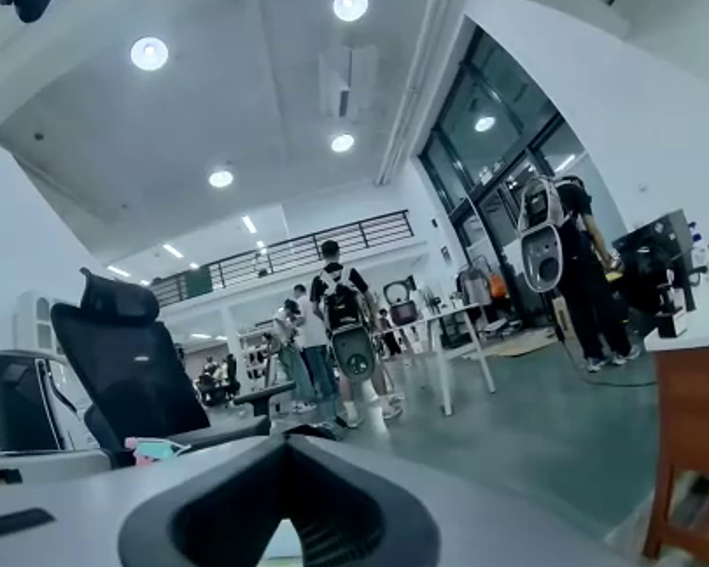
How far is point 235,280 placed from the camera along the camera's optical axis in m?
6.17

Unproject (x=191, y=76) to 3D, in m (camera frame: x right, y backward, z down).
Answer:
(-2.548, -3.405, -3.703)

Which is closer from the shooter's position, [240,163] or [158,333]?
[158,333]

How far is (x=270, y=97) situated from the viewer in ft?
14.69

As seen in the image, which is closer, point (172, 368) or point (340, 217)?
point (172, 368)

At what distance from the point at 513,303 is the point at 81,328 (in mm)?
5335

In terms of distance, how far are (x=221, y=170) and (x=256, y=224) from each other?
173.8cm

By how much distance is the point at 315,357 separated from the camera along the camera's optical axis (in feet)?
9.90

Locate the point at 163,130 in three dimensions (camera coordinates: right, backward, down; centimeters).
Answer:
(-351.5, -396.5, -314.4)

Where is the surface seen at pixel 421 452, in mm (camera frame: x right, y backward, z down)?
(433, -1406, 978)

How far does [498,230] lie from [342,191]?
3987 mm

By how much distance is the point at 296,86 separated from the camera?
14.592 ft

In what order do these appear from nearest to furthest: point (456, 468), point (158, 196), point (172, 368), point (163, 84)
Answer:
point (172, 368) → point (456, 468) → point (163, 84) → point (158, 196)

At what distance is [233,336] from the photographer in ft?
18.57

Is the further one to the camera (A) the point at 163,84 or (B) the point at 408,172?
(B) the point at 408,172

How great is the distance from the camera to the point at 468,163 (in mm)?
4823

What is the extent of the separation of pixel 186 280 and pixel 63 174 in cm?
388.2

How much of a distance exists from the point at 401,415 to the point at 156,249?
739.6cm

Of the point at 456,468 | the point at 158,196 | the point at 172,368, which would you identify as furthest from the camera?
the point at 158,196

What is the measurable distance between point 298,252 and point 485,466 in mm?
5967

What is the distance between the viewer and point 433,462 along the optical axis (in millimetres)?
1253

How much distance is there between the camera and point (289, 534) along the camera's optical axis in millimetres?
251

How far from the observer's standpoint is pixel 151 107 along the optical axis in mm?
3458
